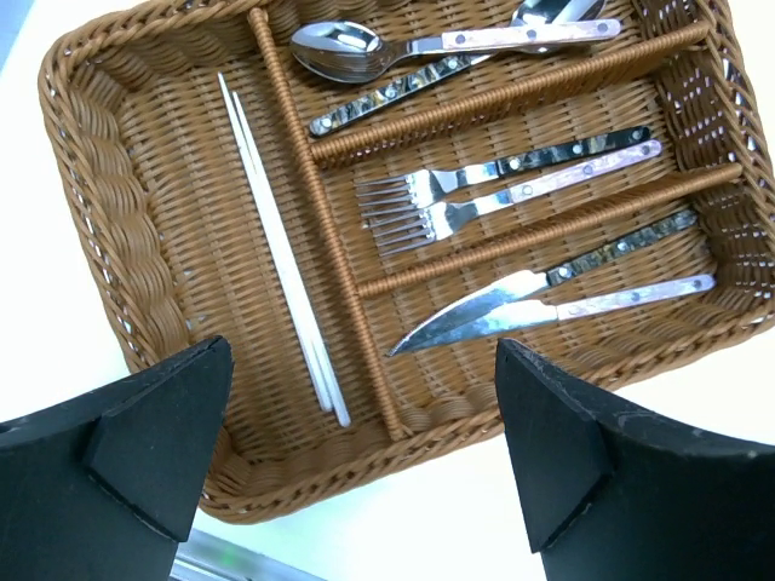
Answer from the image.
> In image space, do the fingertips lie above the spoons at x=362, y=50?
No.
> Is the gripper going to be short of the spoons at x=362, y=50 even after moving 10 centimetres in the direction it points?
Yes.
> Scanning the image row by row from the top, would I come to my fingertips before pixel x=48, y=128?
No.
